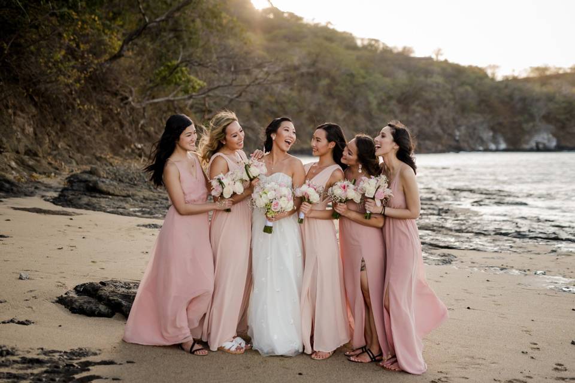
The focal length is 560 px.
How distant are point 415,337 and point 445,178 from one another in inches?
1258

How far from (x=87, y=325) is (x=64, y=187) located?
9790mm

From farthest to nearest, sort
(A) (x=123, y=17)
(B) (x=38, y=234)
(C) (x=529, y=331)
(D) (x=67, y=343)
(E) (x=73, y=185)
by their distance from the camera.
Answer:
(A) (x=123, y=17)
(E) (x=73, y=185)
(B) (x=38, y=234)
(C) (x=529, y=331)
(D) (x=67, y=343)

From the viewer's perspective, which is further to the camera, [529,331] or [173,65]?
[173,65]

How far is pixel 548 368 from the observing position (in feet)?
15.9

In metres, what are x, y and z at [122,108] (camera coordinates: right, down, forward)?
(-7.19, -3.62, 24.53)

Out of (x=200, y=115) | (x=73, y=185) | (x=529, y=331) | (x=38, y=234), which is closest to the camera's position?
(x=529, y=331)

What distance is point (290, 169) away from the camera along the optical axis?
17.7ft

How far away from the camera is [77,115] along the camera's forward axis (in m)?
21.4

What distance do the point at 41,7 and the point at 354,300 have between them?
15.6 metres

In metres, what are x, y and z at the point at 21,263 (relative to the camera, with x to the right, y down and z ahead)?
(-3.30, 0.89, 6.97)

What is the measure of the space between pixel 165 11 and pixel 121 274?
20.0 meters

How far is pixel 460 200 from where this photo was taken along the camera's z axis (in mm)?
22406

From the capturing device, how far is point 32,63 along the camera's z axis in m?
18.0

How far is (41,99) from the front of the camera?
1956 cm

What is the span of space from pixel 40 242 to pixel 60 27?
1159 centimetres

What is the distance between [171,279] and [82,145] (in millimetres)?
17657

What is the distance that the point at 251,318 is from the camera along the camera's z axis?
510cm

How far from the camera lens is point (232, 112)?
595 cm

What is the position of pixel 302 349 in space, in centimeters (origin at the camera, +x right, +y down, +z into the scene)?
(13, 140, 500)

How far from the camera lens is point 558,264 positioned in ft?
33.4

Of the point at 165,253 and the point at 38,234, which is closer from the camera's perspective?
the point at 165,253

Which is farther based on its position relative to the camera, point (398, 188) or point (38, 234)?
point (38, 234)
